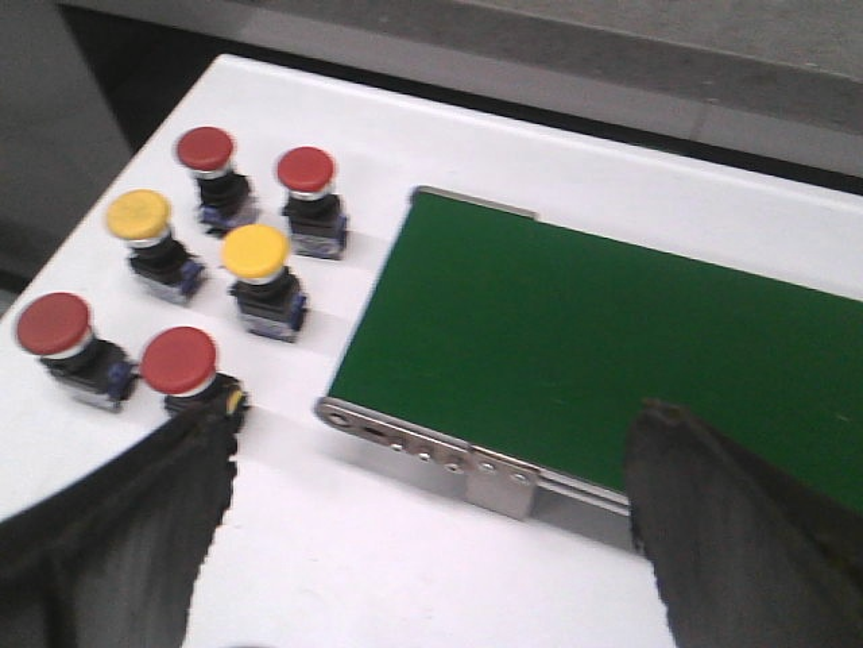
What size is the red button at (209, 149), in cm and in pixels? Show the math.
True size ≈ 3.6 cm
Opposite edges: (177, 149), (232, 149)
Apparent size = 232 - 177 = 55 px
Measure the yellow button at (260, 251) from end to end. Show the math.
True size ≈ 3.7 cm
Opposite edges: (221, 251), (287, 251)
Apparent size = 287 - 221 = 66 px
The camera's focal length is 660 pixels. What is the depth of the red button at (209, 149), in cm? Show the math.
Distance from the camera = focal length · true size / apparent size = 660 · 3.6 / 55 = 43.2 cm
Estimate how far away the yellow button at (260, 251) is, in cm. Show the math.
Distance from the camera = focal length · true size / apparent size = 660 · 3.7 / 66 = 37.0 cm
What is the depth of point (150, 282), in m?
0.437
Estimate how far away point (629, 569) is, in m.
0.361
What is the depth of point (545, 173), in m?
0.521
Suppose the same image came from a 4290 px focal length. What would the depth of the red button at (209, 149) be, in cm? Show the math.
Distance from the camera = focal length · true size / apparent size = 4290 · 3.6 / 55 = 280.8 cm
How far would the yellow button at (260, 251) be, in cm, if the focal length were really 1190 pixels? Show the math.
Distance from the camera = focal length · true size / apparent size = 1190 · 3.7 / 66 = 66.7 cm
